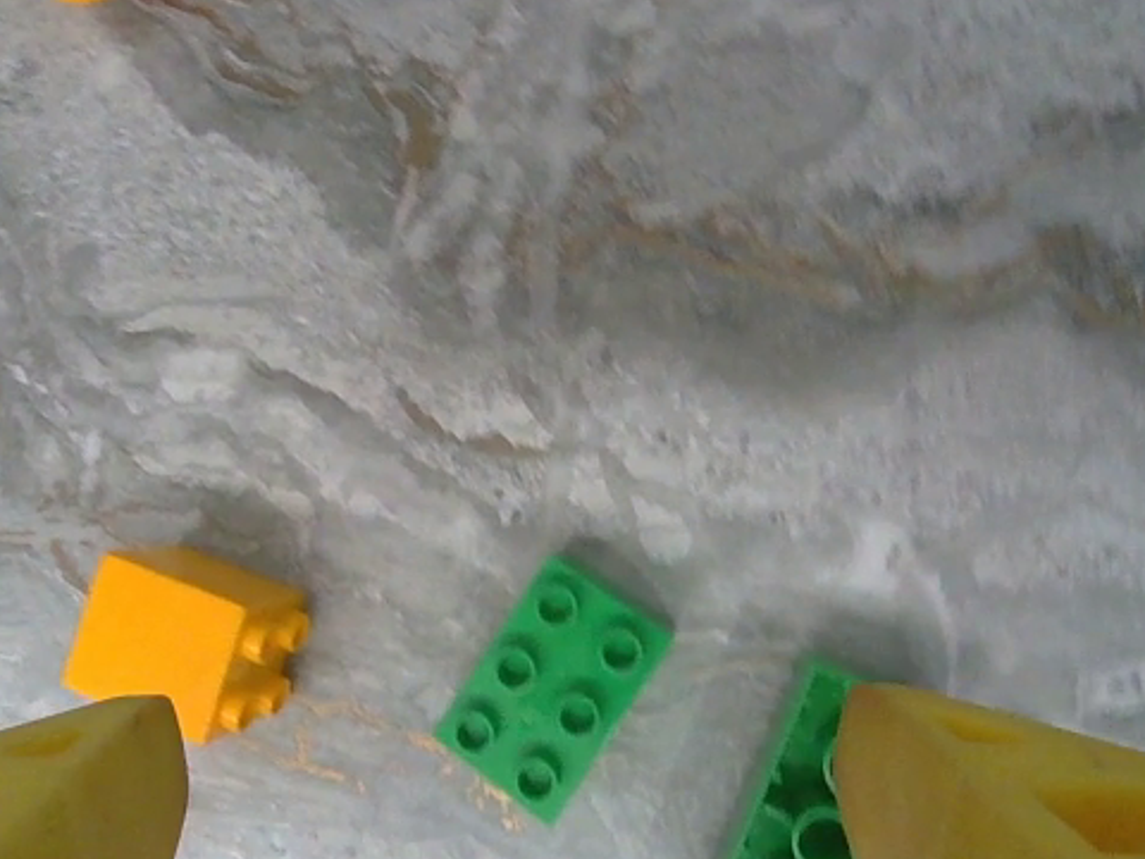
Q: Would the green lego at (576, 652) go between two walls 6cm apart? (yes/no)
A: yes
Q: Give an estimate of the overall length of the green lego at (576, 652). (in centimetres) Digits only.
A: 5
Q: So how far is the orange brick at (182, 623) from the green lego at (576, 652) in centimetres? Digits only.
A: 9
